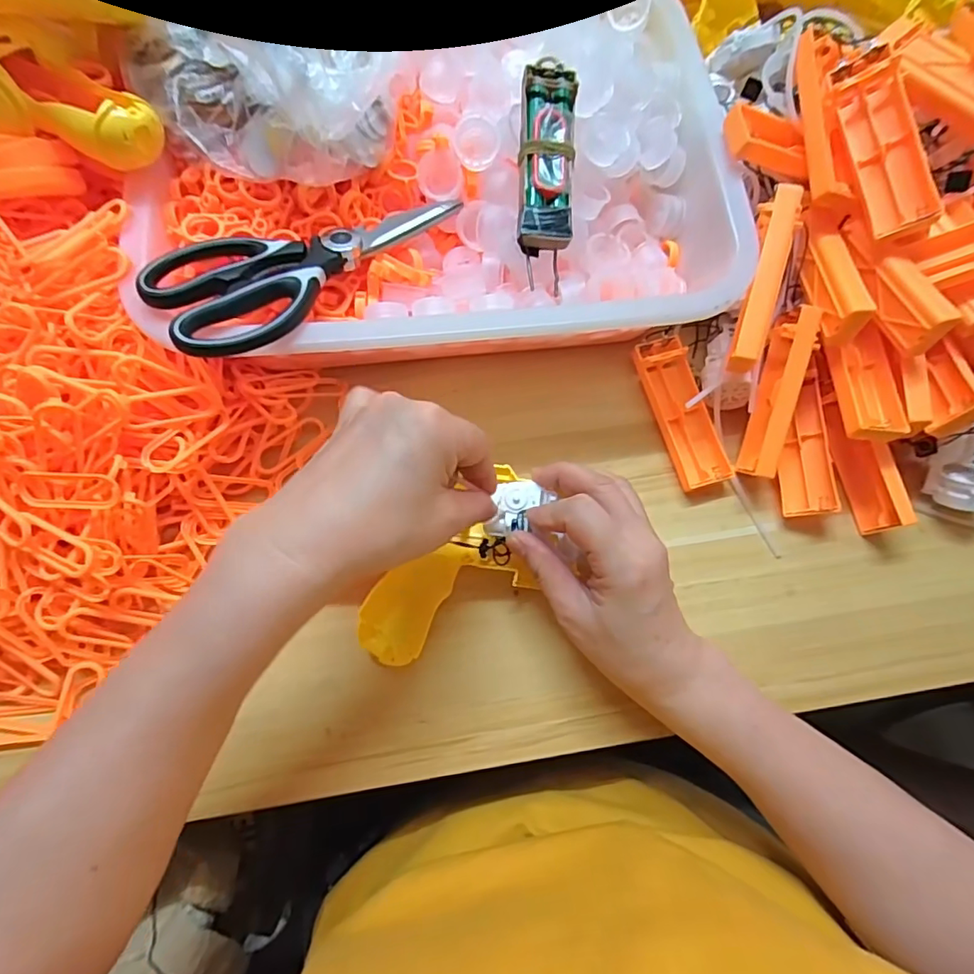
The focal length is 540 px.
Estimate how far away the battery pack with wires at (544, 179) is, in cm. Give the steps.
Endpoints: (541, 59), (533, 289)
Actual size ≈ 14.2 cm
Size in the image = √((541 - 533)² + (289 - 59)²) = 230 px
Depth = focal length × actual size / size in the image = 540 × 14.2 / 230 = 33.3 cm
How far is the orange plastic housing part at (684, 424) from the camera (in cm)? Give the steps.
Endpoints: (652, 340), (709, 487)
Actual size ≈ 11.0 cm
Size in the image = √((709 - 652)² + (487 - 340)²) = 158 px
Depth = focal length × actual size / size in the image = 540 × 11.0 / 158 = 37.6 cm
